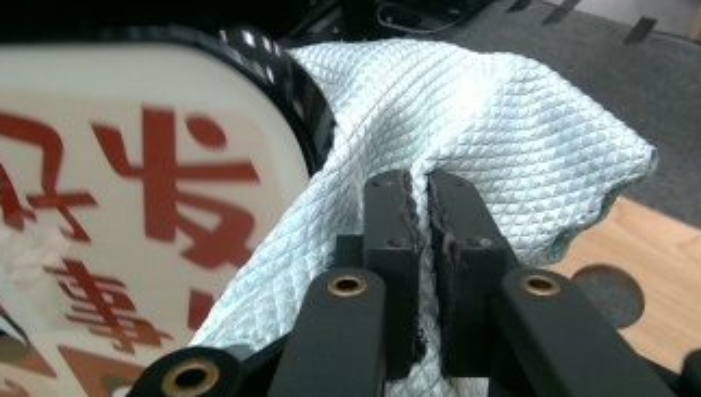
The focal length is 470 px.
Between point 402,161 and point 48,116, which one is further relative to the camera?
point 48,116

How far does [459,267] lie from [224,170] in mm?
56

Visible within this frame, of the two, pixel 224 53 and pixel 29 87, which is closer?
pixel 224 53

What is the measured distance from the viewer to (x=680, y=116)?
1.165m

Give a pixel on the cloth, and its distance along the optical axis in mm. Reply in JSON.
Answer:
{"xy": [482, 133], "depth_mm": 106}

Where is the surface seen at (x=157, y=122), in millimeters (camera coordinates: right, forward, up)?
(-48, 120, 19)

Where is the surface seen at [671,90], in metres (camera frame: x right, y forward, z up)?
(0.873, 1.220, 0.295)

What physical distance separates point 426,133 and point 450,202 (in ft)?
0.080

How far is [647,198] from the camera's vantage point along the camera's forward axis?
106.1 centimetres

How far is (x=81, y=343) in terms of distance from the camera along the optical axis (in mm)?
201

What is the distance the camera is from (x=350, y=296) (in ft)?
0.221

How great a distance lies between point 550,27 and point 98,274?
1614 mm

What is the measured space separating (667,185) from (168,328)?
3.969 feet

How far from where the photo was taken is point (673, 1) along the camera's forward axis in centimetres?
142.4

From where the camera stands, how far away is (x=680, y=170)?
1079 millimetres

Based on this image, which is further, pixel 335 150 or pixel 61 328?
pixel 61 328

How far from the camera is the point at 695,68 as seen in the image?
4.076ft

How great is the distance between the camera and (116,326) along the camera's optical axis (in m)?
0.184
